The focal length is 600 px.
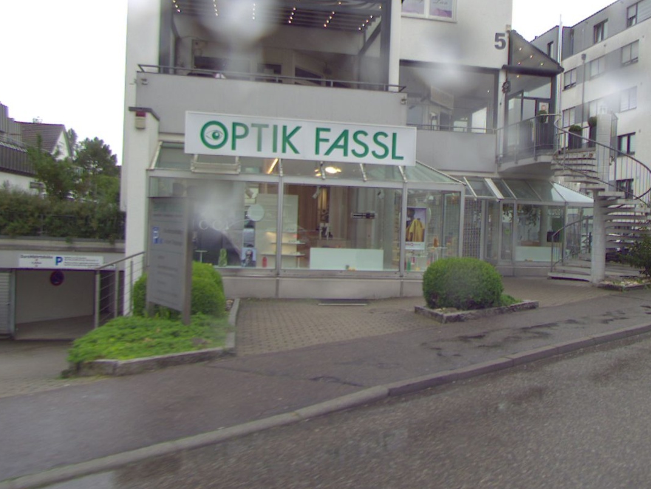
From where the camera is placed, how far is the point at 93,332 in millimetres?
7175

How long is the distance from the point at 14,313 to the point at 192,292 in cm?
1755

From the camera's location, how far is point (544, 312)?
993 cm

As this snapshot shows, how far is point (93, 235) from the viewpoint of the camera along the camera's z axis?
21.0 meters

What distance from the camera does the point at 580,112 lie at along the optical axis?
4309 cm

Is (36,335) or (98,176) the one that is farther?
(98,176)

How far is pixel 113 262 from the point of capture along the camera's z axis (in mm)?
8927

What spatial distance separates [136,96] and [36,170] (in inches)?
410

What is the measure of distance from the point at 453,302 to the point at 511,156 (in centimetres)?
1065

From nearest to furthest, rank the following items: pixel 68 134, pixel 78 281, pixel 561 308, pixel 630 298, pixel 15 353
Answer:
pixel 561 308, pixel 630 298, pixel 15 353, pixel 78 281, pixel 68 134

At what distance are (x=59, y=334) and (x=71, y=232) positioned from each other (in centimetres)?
347

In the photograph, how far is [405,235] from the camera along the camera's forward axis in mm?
12953

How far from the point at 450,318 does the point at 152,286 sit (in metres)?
4.25

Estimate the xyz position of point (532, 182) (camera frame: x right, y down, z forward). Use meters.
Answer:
(6.84, -1.94, 19.42)

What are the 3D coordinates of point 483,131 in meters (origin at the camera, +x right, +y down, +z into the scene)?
(5.23, -3.56, 19.47)

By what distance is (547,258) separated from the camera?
1892cm

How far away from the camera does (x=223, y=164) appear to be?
40.8 feet

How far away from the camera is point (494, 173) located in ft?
64.5

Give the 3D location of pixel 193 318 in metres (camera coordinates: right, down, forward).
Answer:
(-1.71, 0.92, 8.02)

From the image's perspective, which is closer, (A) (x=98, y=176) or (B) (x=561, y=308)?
(B) (x=561, y=308)

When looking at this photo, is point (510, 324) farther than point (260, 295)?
No

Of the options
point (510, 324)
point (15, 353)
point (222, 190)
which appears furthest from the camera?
point (15, 353)

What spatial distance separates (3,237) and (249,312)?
1377 centimetres
